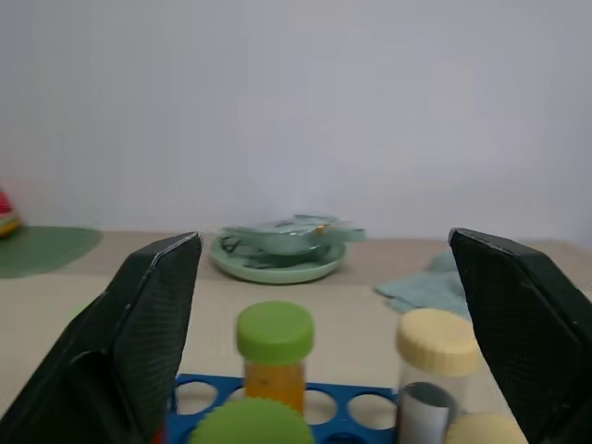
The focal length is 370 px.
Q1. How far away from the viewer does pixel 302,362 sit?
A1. About 6.0 inches from the camera.

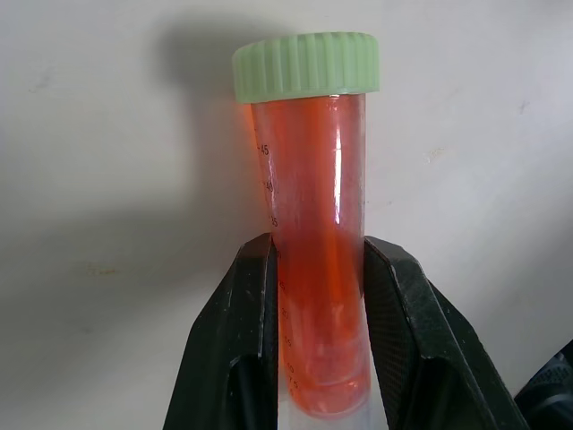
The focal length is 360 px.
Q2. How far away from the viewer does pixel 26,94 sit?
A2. About 3.1 inches from the camera.

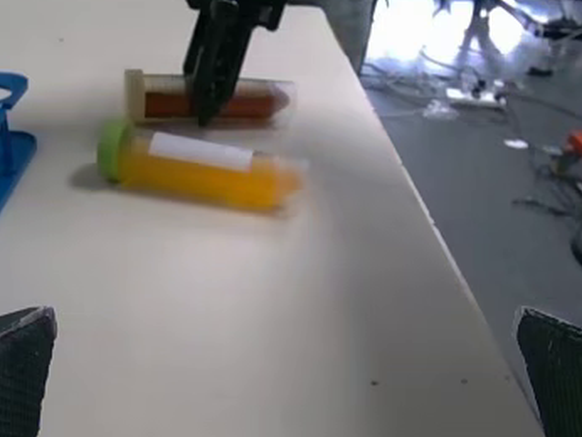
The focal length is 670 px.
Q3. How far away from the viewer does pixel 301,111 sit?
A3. About 19.7 inches from the camera.

